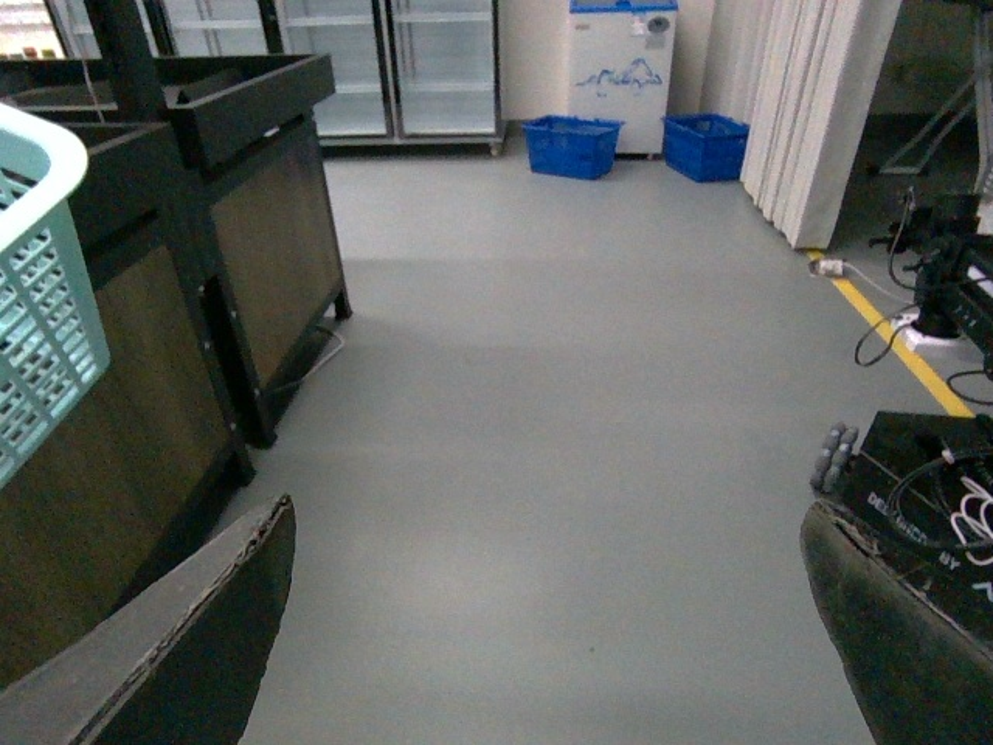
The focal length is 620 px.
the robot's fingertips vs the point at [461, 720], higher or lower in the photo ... higher
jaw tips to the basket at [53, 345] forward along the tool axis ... 0.242 metres
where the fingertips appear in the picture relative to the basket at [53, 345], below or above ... below
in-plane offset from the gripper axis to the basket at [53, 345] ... 0.267 metres left; 0.091 metres down
